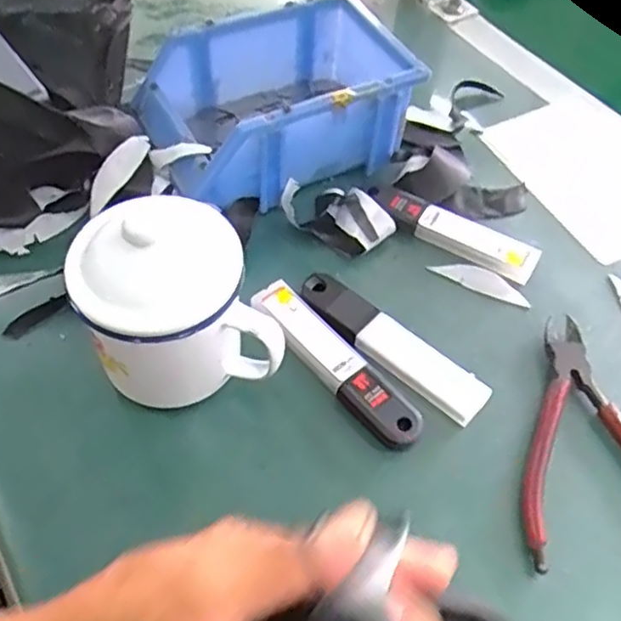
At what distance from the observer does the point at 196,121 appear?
1.682 feet

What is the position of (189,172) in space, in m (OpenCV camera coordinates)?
(-0.079, -0.091, 0.428)

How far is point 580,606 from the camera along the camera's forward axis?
12.62 inches

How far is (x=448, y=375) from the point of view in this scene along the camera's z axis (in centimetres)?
39.0

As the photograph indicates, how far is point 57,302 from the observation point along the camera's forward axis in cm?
40.6

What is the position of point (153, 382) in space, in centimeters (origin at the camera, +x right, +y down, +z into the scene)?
(-8.1, 3.7, 33.8)

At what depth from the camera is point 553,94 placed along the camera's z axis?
566 mm

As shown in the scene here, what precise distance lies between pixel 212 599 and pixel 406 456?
18.1cm

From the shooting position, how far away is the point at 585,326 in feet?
1.362

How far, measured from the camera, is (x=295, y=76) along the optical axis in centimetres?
54.2

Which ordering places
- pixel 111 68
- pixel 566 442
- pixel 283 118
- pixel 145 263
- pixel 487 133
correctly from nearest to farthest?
pixel 145 263 → pixel 566 442 → pixel 283 118 → pixel 111 68 → pixel 487 133

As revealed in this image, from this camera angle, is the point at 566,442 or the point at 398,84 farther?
the point at 398,84

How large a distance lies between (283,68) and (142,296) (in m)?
0.302

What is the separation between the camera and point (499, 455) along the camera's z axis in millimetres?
362

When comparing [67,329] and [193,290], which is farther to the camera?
[67,329]

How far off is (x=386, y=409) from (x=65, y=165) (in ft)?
0.868

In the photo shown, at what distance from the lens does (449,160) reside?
480 mm

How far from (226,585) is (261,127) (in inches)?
11.03

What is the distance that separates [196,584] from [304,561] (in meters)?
0.035

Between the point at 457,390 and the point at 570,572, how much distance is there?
108 mm

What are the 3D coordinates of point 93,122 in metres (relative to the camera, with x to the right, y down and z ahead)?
(-0.144, -0.124, 0.431)

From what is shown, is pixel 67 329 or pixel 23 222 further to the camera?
pixel 23 222

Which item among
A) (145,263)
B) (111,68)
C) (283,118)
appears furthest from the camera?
(111,68)
